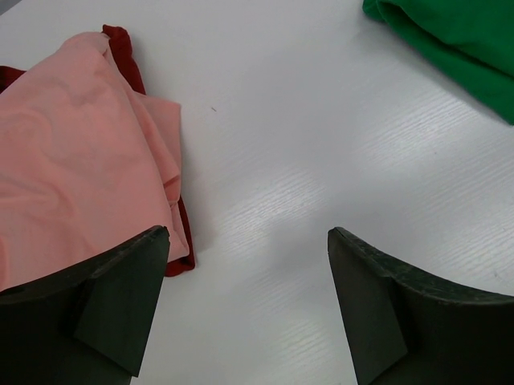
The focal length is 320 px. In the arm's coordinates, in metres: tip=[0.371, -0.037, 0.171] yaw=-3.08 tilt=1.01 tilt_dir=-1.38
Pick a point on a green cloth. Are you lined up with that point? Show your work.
Green cloth: pixel (464, 36)
Where the gripper would land if it went straight down: (286, 230)
Gap right in the image ≈ 0.153 m
Gap up in the image ≈ 0.156 m
Image right, in the arm's axes = (cos(yaw), sin(yaw)) = (cos(-3.08), sin(-3.08)) = (-0.998, -0.062)
Image up, in the arm's axes = (-sin(yaw), cos(yaw)) = (0.062, -0.998)
Move = gap right * image right + gap up * image up = 0.153 * (-0.998, -0.062) + 0.156 * (0.062, -0.998) = (-0.143, -0.165) m
Goal = tip + move = (0.371, -0.037) + (-0.143, -0.165) = (0.228, -0.202) m
Length of the move = sqrt((-0.143)^2 + (-0.165)^2) = 0.218 m
Lined up (within 0.02 m)? 0.218 >= 0.02, so no
